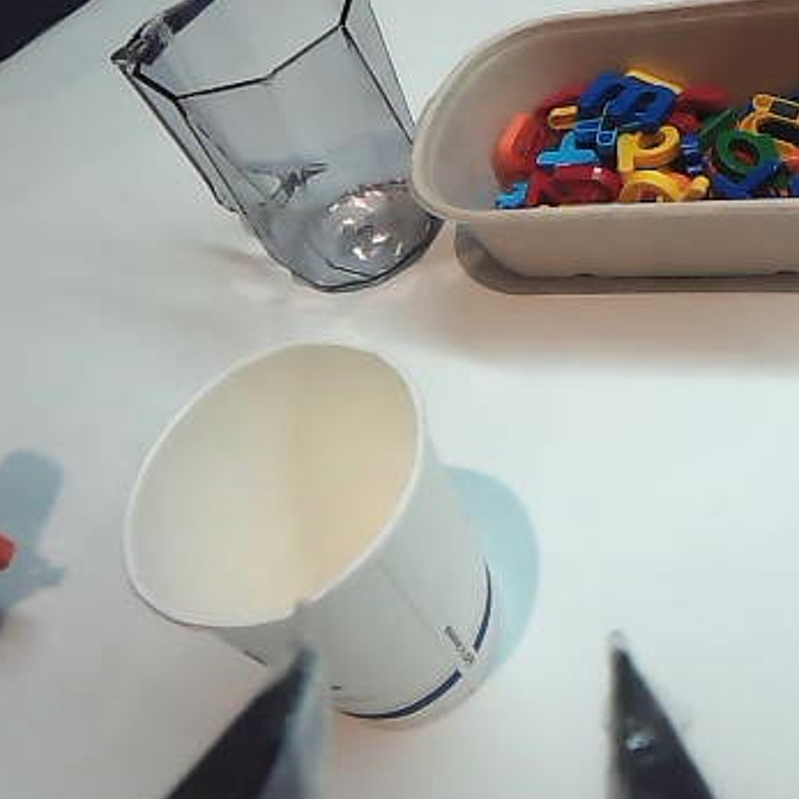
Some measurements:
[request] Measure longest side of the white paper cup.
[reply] The span of the white paper cup along its longest direction is 3.7 inches.
